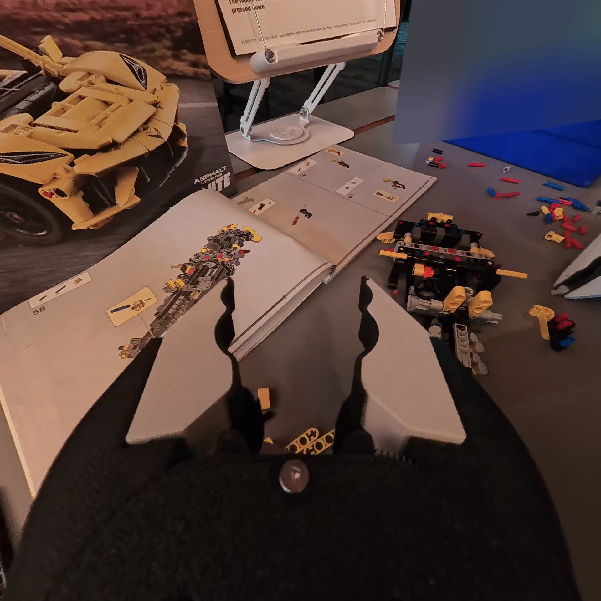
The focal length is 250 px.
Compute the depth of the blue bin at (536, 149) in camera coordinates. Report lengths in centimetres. 37.5
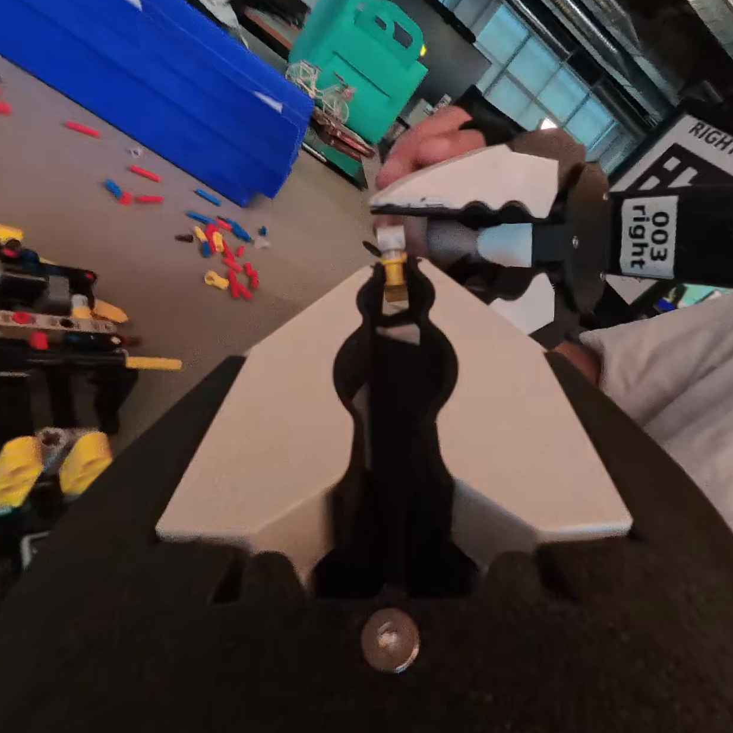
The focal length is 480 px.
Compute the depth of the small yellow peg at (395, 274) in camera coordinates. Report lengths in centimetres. 13.4
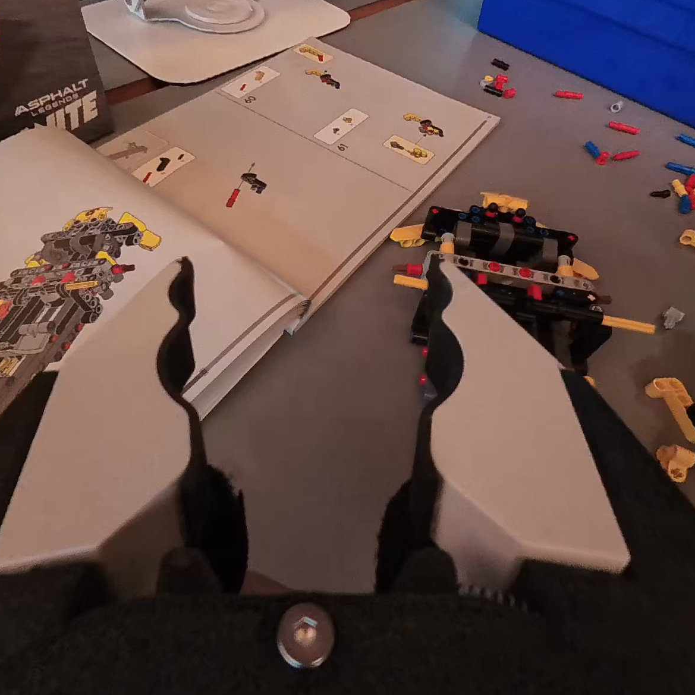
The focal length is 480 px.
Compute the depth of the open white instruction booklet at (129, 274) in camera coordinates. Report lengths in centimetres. 22.9
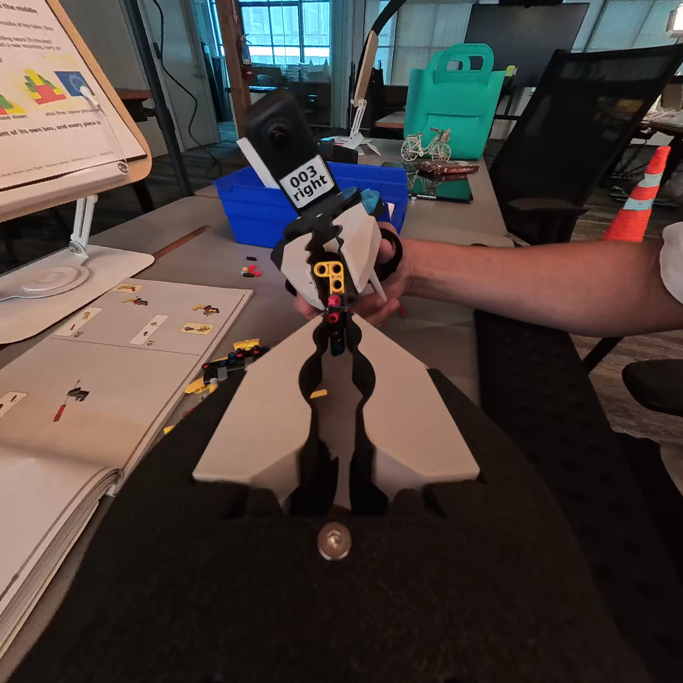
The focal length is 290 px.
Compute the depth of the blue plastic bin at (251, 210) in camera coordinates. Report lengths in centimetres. 46.4
